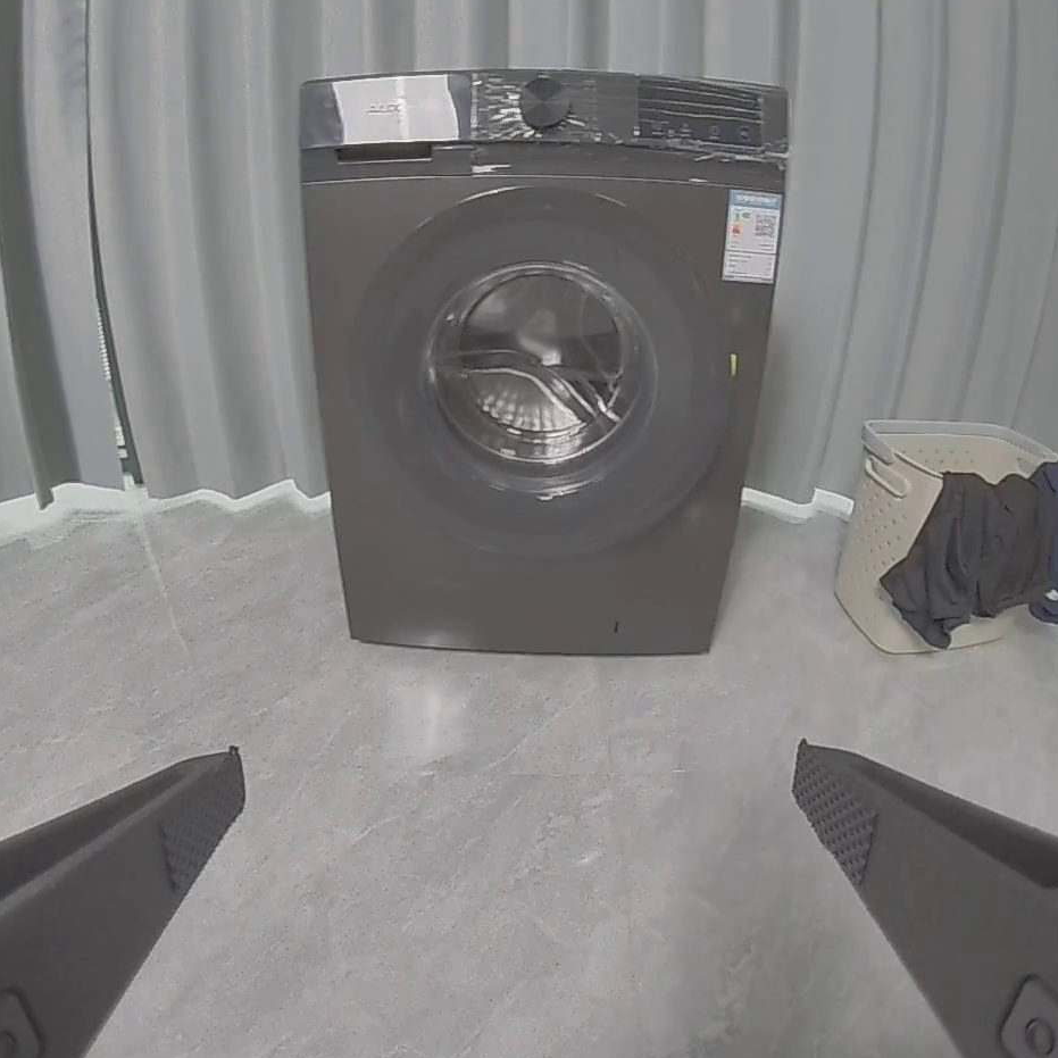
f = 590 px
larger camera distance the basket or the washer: The basket
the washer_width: 59 centimeters
